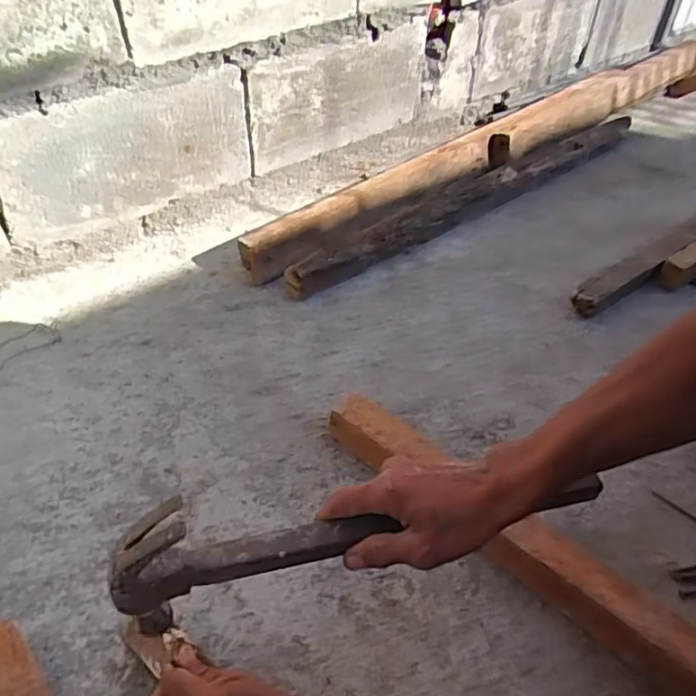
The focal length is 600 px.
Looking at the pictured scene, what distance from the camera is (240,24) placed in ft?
2.875

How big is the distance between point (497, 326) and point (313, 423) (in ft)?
1.055

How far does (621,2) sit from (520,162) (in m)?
0.680

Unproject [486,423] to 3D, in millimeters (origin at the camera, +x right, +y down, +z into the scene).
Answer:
(174, 94, 753)

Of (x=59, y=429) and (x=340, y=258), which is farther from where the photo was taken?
(x=340, y=258)

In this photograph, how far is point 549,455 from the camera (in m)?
0.395

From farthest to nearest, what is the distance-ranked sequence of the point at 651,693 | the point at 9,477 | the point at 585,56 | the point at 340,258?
1. the point at 585,56
2. the point at 340,258
3. the point at 9,477
4. the point at 651,693

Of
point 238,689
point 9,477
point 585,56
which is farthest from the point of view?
point 585,56

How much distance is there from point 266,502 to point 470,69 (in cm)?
99.2

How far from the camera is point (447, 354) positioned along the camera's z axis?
84.0 centimetres

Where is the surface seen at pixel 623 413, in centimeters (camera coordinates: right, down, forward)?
(18.1, 4.3, 39.4)

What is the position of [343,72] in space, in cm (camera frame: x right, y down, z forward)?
(-0.9, -47.5, 103.5)

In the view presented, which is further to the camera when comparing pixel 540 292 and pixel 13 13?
pixel 540 292

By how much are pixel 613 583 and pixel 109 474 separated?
1.775 feet

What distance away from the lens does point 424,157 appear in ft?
3.475

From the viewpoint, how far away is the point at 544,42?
1.329m

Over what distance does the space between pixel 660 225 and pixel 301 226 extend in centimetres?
65.2

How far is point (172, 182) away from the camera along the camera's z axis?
3.173 ft

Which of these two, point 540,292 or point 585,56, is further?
point 585,56

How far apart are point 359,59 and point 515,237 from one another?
410 millimetres

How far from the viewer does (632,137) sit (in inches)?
51.06

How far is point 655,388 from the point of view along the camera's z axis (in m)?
0.393

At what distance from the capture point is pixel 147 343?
825mm
